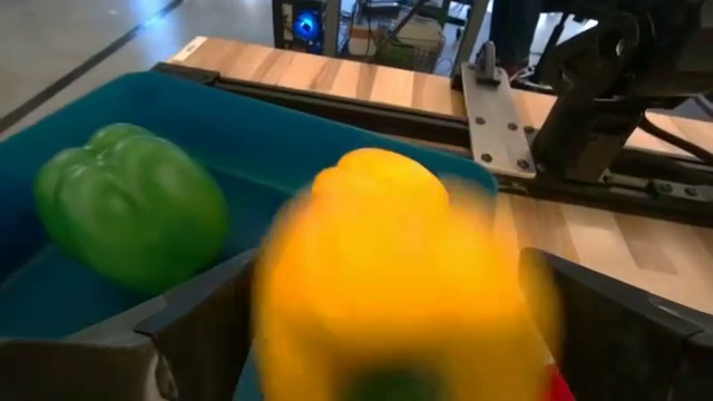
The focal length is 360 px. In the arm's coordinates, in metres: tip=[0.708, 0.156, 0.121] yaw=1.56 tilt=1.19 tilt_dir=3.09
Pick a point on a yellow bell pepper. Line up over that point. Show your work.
Yellow bell pepper: at (390, 256)
Where the gripper would land: (393, 266)
Gap right in the image ≈ -0.004 m
Gap up in the image ≈ -0.009 m, ignoring height (the point only appears above the landing spot because of the viewpoint)
Image right, in the arm's axes = (cos(yaw), sin(yaw)) = (cos(1.56), sin(1.56)) = (0.011, 1.000)
Image up, in the arm's axes = (-sin(yaw), cos(yaw)) = (-1.000, 0.011)
Move = gap right × image right + gap up × image up = -0.004 × (0.011, 1.000) + (-0.009) × (-1.000, 0.011) = (0.009, -0.004) m
New position = tip + move = (0.708, 0.156) + (0.009, -0.004) = (0.717, 0.152) m
Length of the move = √(0.009² + (-0.004)²) = 0.010 m
Lined up before the move (within 0.02 m)? 0.010 < 0.02, so yes
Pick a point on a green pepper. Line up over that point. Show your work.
Green pepper: at (128, 217)
Where the gripper would land: (393, 266)
Gap right in the image ≈ -0.107 m
Gap up in the image ≈ 0.043 m
Image right, in the arm's axes = (cos(yaw), sin(yaw)) = (cos(1.56), sin(1.56)) = (0.011, 1.000)
Image up, in the arm's axes = (-sin(yaw), cos(yaw)) = (-1.000, 0.011)
Move = gap right × image right + gap up × image up = -0.107 × (0.011, 1.000) + 0.043 × (-1.000, 0.011) = (-0.044, -0.107) m
New position = tip + move = (0.708, 0.156) + (-0.044, -0.107) = (0.664, 0.049) m
Length of the move = √((-0.044)² + (-0.107)²) = 0.116 m
Lined up before the move (within 0.02 m)? 0.116 ≥ 0.02, so no
